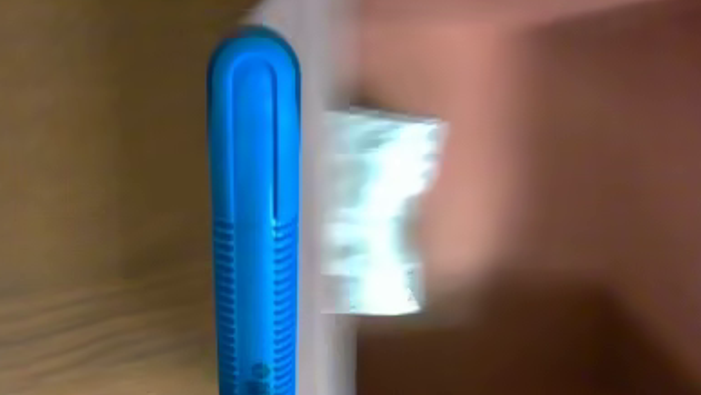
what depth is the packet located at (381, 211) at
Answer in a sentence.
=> Seen from the camera, the packet located at (381, 211) lies at a depth of 0.246 m.
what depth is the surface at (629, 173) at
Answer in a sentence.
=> Seen from the camera, the surface at (629, 173) lies at a depth of 0.320 m.
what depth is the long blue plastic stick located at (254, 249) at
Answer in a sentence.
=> Seen from the camera, the long blue plastic stick located at (254, 249) lies at a depth of 0.068 m.
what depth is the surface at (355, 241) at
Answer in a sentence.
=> Seen from the camera, the surface at (355, 241) lies at a depth of 0.242 m.
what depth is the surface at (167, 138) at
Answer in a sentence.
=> Seen from the camera, the surface at (167, 138) lies at a depth of 0.246 m.
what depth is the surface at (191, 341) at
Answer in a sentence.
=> Seen from the camera, the surface at (191, 341) lies at a depth of 0.251 m.
